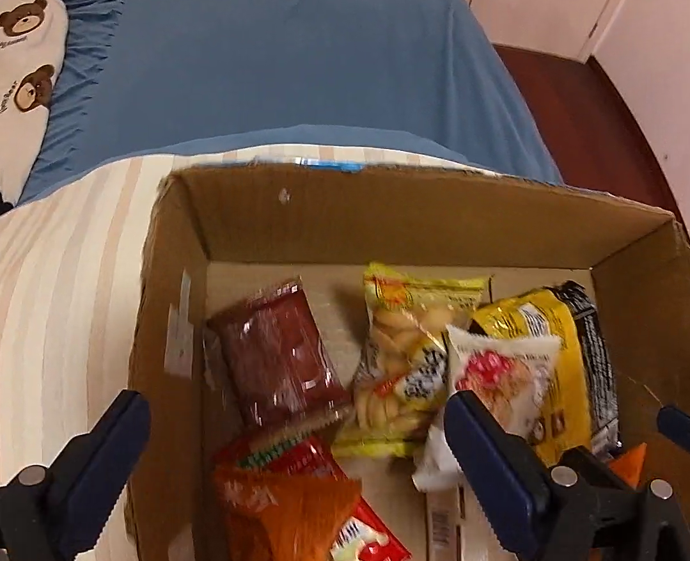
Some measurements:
Input: Work out how far the orange crinkled chip bag near (286, 538) is from the camera's viewpoint. Round it. Write numbers in words.
Output: seventeen centimetres
Input: Work out how far the cream-and-beige striped blanket near (5, 333) is from the camera's viewpoint. Round it. Write numbers in words.
Output: twenty-one centimetres
Input: Work out how far the blue fitted sheet near (281, 46) is from the camera's viewpoint. Round it. Write numbers in words.
Output: eighty-two centimetres
Input: Work out how far the small red sachet near (367, 551) is from the camera's viewpoint. Round it. Write numbers in words.
Output: twenty centimetres
Input: Work out how far the point at (268, 454) is from the camera's viewpoint. Round it. Write numbers in words.
Output: twenty-one centimetres
Input: Work out how far the point at (446, 56) is from the camera's viewpoint. Round it. Write numbers in words.
Output: eighty-two centimetres
Input: Can you tell how far the point at (619, 350) is from the camera? Round it. Write numbers in words.
Output: twenty-seven centimetres
